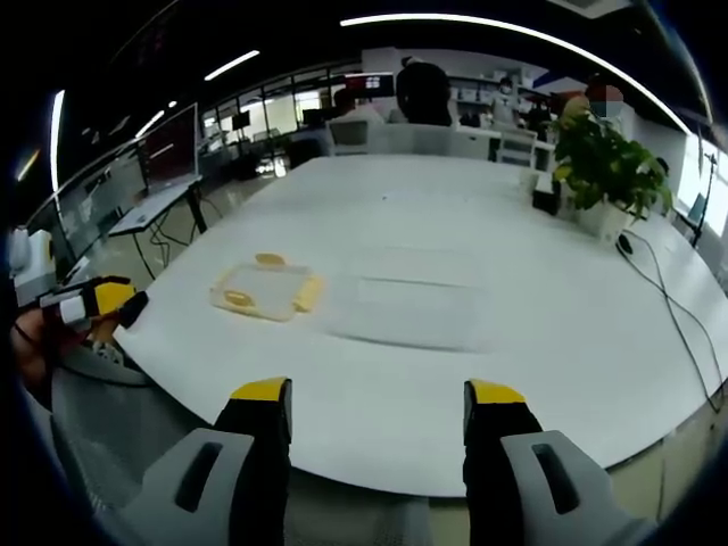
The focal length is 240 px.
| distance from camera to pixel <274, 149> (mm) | 4263 |
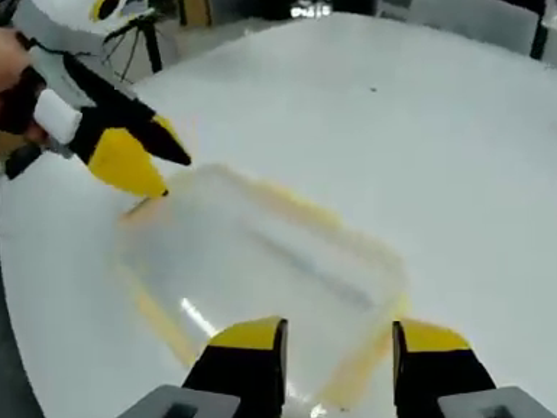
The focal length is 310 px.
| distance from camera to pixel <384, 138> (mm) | 344 |
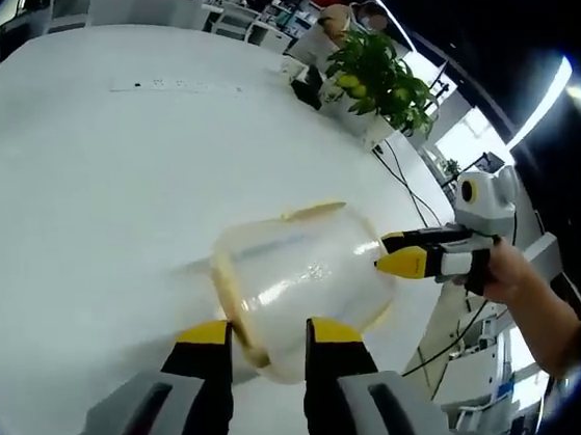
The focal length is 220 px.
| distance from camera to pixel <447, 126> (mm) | 3862 |
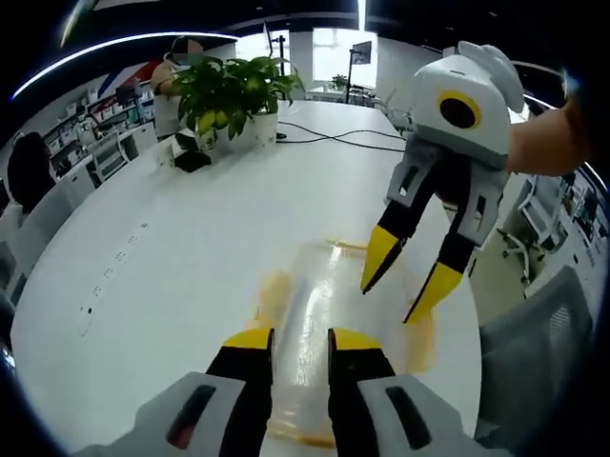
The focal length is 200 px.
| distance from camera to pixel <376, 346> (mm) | 83 |
